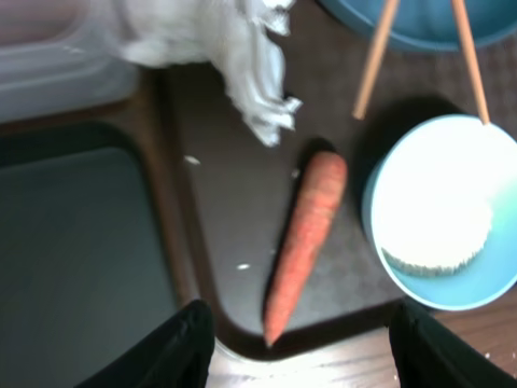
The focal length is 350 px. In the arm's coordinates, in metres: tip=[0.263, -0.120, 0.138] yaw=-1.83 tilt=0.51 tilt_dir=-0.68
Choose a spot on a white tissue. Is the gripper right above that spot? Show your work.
White tissue: pixel (191, 30)
Going straight down, the gripper lands at: (250, 247)
Offset right in the image ≈ -0.037 m
Offset up in the image ≈ 0.127 m
Image right, in the arm's axes = (cos(yaw), sin(yaw)) = (cos(-1.83), sin(-1.83)) = (-0.256, -0.967)
Image up, in the arm's axes = (-sin(yaw), cos(yaw)) = (0.967, -0.256)
Move = offset right · image right + offset up · image up = -0.037 · (-0.256, -0.967) + 0.127 · (0.967, -0.256) = (0.132, 0.003) m
New position = tip + move = (0.263, -0.120) + (0.132, 0.003) = (0.395, -0.117) m
Distance to move = √(0.132² + 0.003²) = 0.132 m
Lined up (within 0.02 m)? 0.132 ≥ 0.02, so no
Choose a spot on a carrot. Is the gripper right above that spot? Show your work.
Carrot: pixel (320, 194)
Going straight down, the gripper lands at: (250, 247)
Offset right in the image ≈ 0.041 m
Offset up in the image ≈ 0.035 m
Image right, in the arm's axes = (cos(yaw), sin(yaw)) = (cos(-1.83), sin(-1.83)) = (-0.256, -0.967)
Image up, in the arm's axes = (-sin(yaw), cos(yaw)) = (0.967, -0.256)
Move = offset right · image right + offset up · image up = 0.041 · (-0.256, -0.967) + 0.035 · (0.967, -0.256) = (0.023, -0.049) m
New position = tip + move = (0.263, -0.120) + (0.023, -0.049) = (0.286, -0.169) m
Distance to move = √(0.023² + (-0.049)²) = 0.054 m
Lined up (within 0.02 m)? 0.054 ≥ 0.02, so no
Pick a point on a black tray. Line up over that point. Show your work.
Black tray: pixel (238, 188)
Going straight down, the gripper lands at: (250, 247)
Offset right in the image ≈ -0.008 m
Offset up in the image ≈ 0.039 m
Image right, in the arm's axes = (cos(yaw), sin(yaw)) = (cos(-1.83), sin(-1.83)) = (-0.256, -0.967)
Image up, in the arm's axes = (-sin(yaw), cos(yaw)) = (0.967, -0.256)
Move = offset right · image right + offset up · image up = -0.008 · (-0.256, -0.967) + 0.039 · (0.967, -0.256) = (0.040, -0.002) m
New position = tip + move = (0.263, -0.120) + (0.040, -0.002) = (0.303, -0.122) m
Distance to move = √(0.040² + (-0.002)²) = 0.040 m
Already lined up (within 0.02 m)? 0.040 ≥ 0.02, so no
